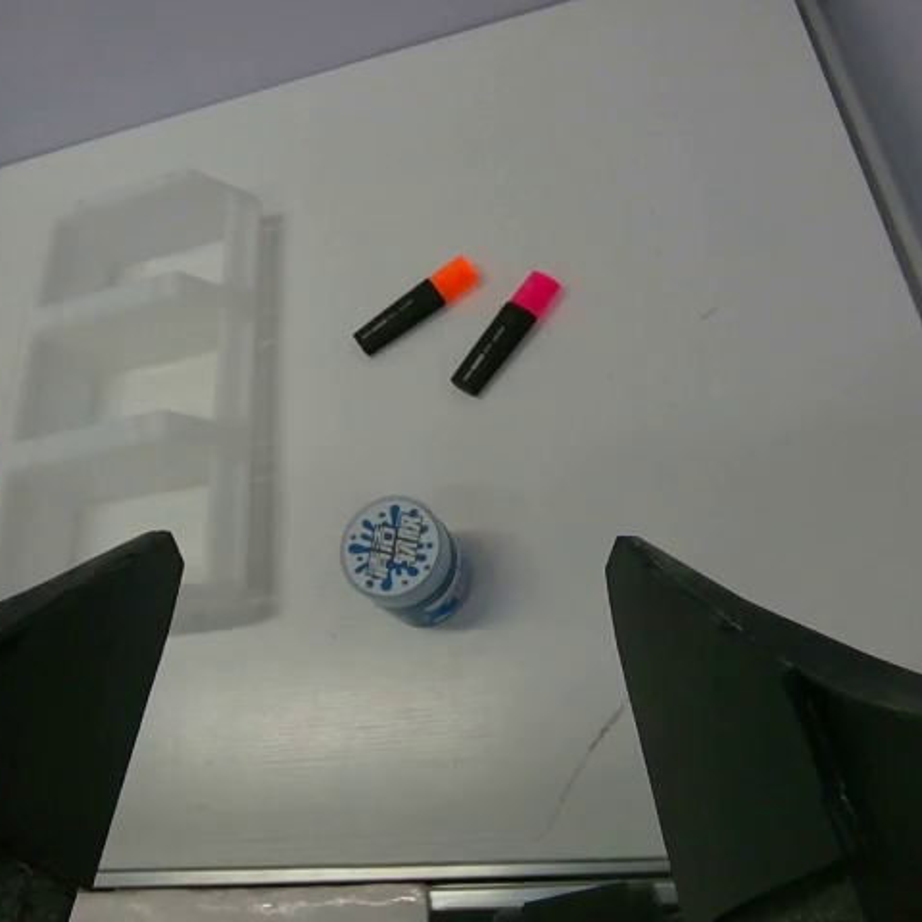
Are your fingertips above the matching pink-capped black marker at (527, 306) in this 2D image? No.
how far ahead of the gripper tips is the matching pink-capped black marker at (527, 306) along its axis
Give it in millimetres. 354 mm from the fingertips.
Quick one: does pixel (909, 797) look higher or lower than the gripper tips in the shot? In the shot, pixel (909, 797) appears lower than the gripper tips.
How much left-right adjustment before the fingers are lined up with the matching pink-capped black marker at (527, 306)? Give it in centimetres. Roughly 8.2 cm to the right for the matching pink-capped black marker at (527, 306).
